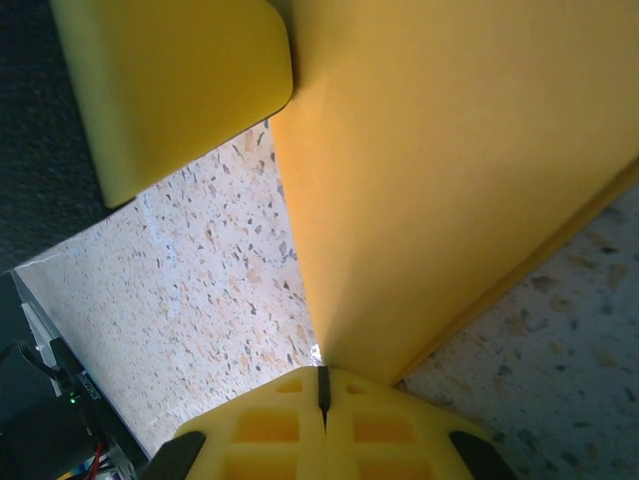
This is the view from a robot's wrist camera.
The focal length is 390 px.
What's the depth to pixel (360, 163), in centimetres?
About 6.7 cm from the camera.
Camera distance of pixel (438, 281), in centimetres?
Pixel (438, 281) sits about 6.4 cm away.
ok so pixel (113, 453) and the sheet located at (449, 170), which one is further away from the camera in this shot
My answer is pixel (113, 453).
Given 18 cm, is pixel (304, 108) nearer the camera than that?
yes
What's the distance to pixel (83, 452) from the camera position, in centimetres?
It's roughly 32.8 cm from the lens.
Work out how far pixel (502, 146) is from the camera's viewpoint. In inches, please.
2.0 in.
